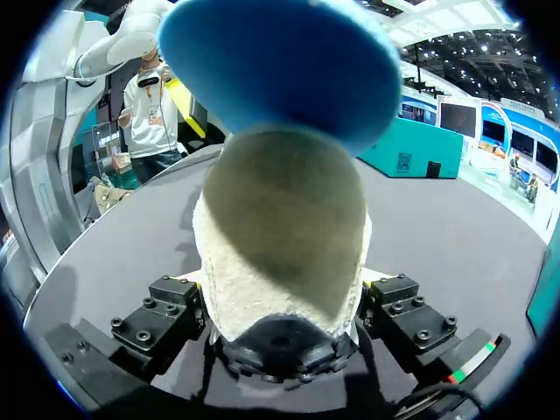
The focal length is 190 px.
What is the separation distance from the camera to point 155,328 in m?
0.043

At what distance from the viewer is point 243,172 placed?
0.062 metres

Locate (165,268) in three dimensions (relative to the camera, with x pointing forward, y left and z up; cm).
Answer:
(15.1, 11.9, -6.8)

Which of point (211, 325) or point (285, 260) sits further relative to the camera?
point (211, 325)

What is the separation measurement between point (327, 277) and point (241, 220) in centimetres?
3.6

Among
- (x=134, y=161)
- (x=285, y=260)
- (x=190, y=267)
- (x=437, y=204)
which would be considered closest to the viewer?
(x=285, y=260)

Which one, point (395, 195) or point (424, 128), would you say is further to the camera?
point (424, 128)

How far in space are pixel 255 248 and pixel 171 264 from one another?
0.151m

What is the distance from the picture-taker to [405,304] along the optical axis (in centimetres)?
6.1

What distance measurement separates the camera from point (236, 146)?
2.52 inches

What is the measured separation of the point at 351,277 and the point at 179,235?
208 mm

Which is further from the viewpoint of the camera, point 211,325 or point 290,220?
point 211,325

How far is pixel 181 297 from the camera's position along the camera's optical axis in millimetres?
63

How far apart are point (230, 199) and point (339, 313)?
0.197ft

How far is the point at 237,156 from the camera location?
0.208 ft

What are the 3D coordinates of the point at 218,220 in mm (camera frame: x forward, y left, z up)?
(62, 23, -7)

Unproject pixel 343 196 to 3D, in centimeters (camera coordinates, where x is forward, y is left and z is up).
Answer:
(6.4, -2.1, 0.2)

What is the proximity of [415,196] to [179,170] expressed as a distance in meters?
0.599

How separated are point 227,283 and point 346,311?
49 mm

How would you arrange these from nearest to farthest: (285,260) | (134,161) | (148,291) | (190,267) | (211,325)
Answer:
(285,260) → (211,325) → (148,291) → (190,267) → (134,161)

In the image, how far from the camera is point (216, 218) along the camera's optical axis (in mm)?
62

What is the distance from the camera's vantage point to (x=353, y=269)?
0.211 feet

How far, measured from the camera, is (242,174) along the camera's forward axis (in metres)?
0.062
